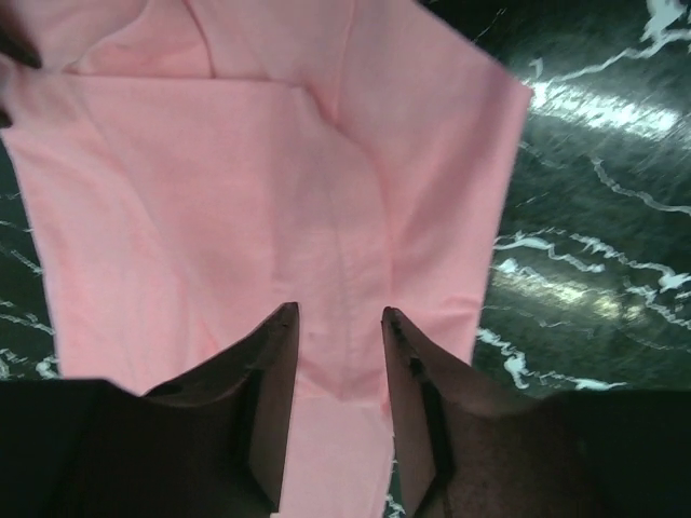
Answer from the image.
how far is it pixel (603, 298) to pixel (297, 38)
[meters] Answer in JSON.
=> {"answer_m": 0.183}
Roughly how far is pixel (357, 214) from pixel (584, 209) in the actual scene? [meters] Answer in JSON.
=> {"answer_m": 0.101}
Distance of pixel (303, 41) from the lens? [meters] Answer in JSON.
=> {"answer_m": 0.182}
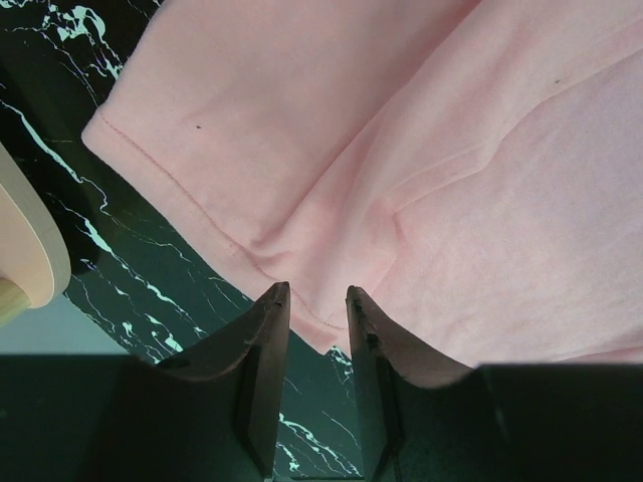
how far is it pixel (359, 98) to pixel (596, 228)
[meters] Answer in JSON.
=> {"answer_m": 0.106}
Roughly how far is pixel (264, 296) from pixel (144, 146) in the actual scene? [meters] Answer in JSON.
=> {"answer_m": 0.121}
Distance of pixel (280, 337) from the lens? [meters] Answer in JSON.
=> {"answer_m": 0.113}
